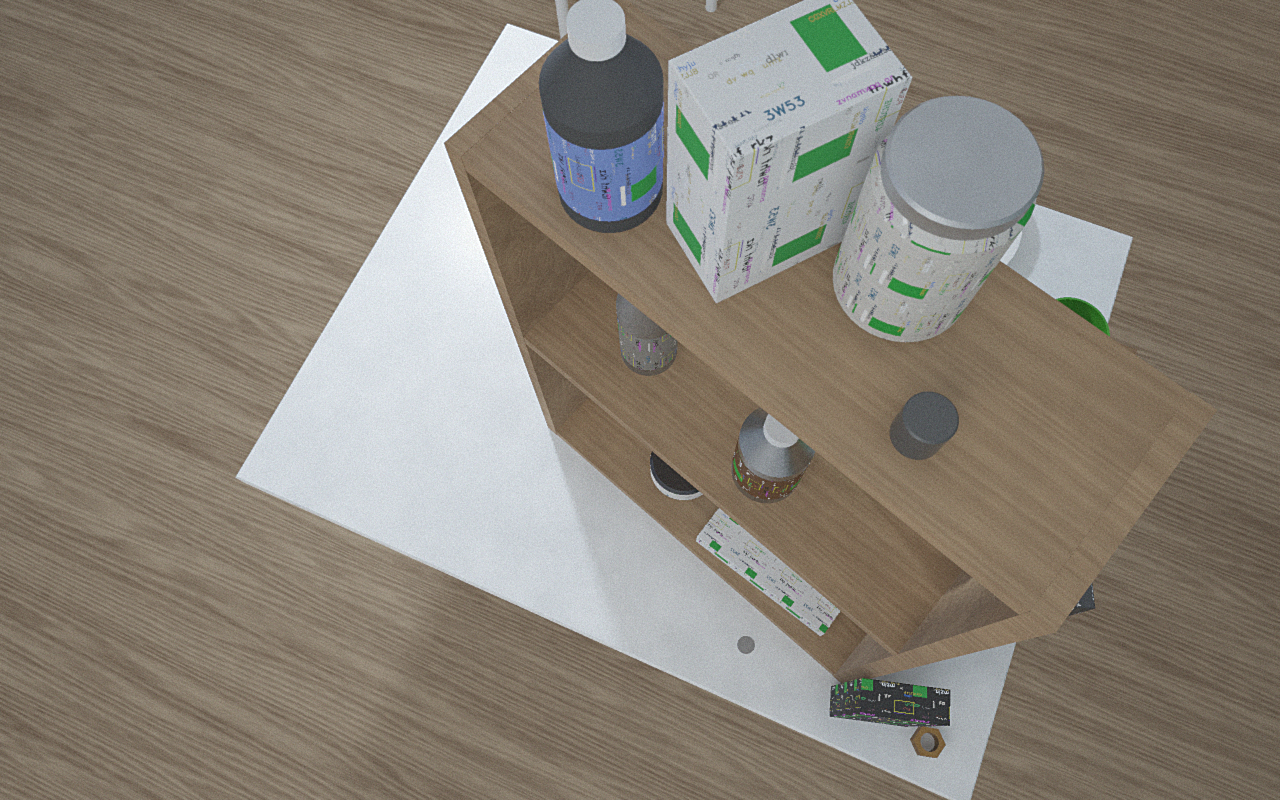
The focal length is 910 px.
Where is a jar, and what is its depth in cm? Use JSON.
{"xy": [936, 216], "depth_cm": 44.1}
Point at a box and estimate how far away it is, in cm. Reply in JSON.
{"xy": [776, 139], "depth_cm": 43.6}
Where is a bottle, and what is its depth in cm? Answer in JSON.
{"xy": [604, 120], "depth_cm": 49.3}
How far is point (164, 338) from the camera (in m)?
2.03
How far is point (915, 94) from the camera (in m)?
2.21
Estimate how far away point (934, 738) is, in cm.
106.3
